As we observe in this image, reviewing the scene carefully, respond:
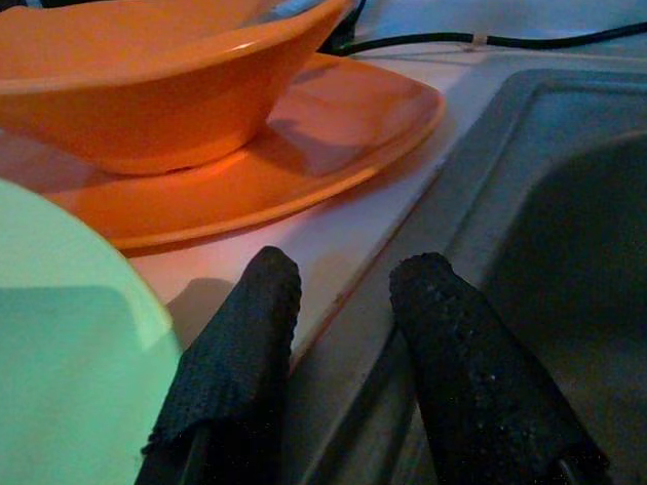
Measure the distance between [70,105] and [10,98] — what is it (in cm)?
1.4

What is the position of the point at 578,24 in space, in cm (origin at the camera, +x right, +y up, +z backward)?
(17.0, 14.6, -27.0)

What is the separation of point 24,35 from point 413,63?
23.3 cm

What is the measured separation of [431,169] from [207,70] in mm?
94

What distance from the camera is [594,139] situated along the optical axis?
0.18 meters

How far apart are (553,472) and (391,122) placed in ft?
0.49

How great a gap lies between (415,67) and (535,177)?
156 mm

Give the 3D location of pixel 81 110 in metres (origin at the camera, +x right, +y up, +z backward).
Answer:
(-0.072, 0.039, -0.120)

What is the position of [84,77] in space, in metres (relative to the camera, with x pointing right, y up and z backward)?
(-0.064, 0.044, -0.108)

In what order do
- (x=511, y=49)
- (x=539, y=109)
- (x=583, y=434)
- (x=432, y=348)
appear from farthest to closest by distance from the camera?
(x=511, y=49) → (x=539, y=109) → (x=432, y=348) → (x=583, y=434)

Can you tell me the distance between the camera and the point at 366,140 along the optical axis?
0.17 metres

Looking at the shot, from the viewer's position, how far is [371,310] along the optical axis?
10.9 cm

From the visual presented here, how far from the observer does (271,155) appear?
0.18 m

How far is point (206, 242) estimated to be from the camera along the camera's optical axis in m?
0.14

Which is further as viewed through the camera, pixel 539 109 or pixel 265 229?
pixel 539 109

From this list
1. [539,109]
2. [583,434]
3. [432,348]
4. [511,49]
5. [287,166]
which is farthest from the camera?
[511,49]

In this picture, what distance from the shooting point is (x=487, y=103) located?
0.721 ft

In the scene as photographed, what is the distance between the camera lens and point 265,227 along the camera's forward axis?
148 millimetres

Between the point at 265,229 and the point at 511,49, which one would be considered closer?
the point at 265,229

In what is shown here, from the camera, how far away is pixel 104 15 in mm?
229

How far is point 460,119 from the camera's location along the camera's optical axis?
0.20 m

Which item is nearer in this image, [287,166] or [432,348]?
[432,348]

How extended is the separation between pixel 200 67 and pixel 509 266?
11.5 cm
